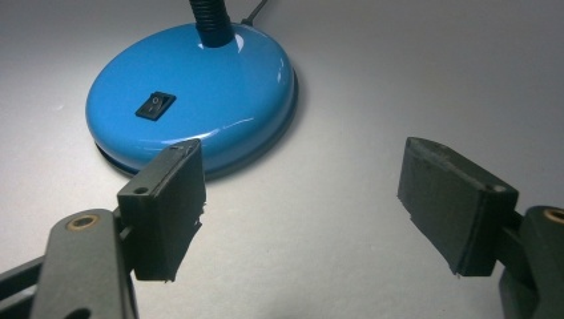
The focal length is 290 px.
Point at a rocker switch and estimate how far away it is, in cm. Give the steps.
Position in the image: (156, 105)
Edges: (144, 117), (166, 93)
Size in pixels = sqrt((166 - 144)^2 + (117 - 93)^2) = 33 px
Actual size ≈ 2.0 cm
Distance = focal length * actual size / size in pixels = 290 * 2.0 / 33 = 17.6 cm
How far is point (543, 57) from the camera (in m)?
0.21
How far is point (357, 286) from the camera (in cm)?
12.9
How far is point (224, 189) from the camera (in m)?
0.16
